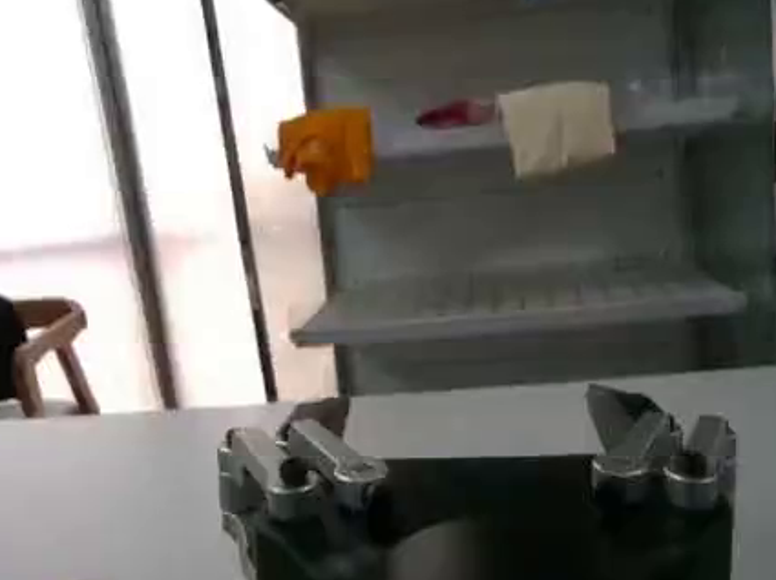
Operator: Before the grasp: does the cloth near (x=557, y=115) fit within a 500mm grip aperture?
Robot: yes
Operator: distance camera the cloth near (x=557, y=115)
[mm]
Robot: 1130
